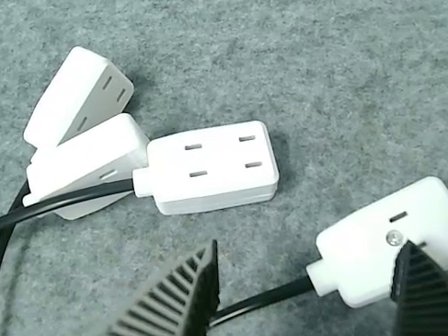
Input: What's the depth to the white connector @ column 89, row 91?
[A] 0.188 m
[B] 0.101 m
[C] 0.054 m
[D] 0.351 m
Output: [A]
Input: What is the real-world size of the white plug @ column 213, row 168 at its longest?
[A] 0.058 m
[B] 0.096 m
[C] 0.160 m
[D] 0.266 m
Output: [A]
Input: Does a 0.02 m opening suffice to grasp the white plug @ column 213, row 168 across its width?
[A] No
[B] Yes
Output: [A]
